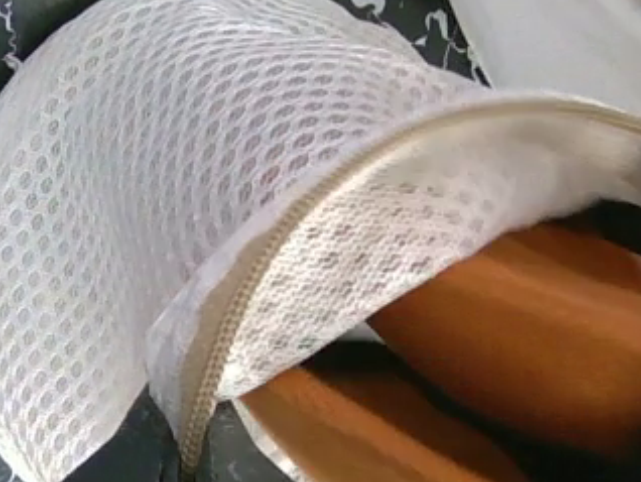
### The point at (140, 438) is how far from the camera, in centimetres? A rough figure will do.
10 cm from the camera.

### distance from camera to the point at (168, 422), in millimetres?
It's 109 mm away.

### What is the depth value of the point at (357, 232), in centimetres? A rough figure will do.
I'd estimate 13 cm.

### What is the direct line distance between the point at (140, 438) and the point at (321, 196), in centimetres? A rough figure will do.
5 cm

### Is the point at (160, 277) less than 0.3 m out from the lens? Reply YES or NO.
YES

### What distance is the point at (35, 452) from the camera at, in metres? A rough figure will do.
That's 0.17 m.

